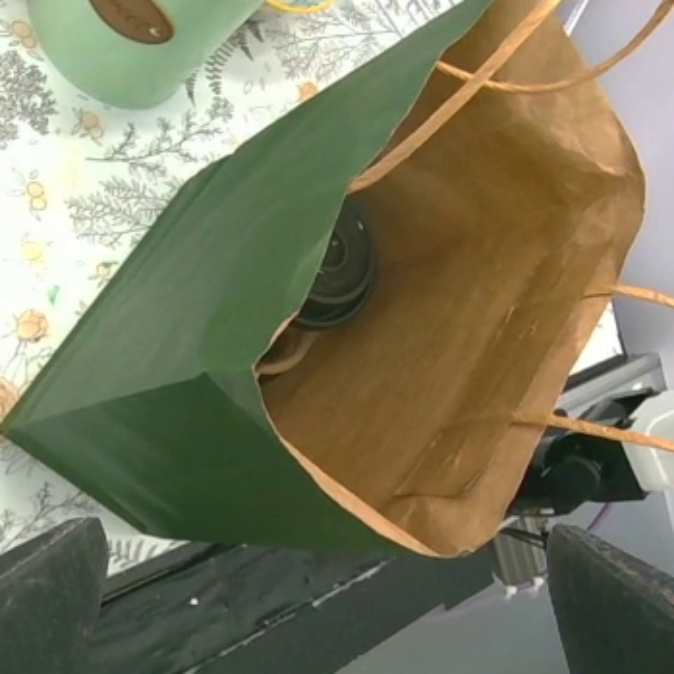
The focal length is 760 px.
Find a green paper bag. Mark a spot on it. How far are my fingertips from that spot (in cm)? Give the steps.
Where the fingertips would meet: pixel (323, 541), depth: about 14.9 cm
Green paper bag: pixel (387, 443), depth: about 35.5 cm
Forward = object depth - fingertip depth = 35.5 - 14.9 = 20.6 cm
Right of the fingertips: about 2.8 cm
Down from the fingertips: about -2.1 cm
Total distance = sqrt(forward^2 + right^2 + down^2) = sqrt(20.6^2 + 2.8^2 + (-2.1)^2) = 20.9 cm
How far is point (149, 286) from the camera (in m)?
0.347
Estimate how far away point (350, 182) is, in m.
0.233
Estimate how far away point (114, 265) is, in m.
0.469
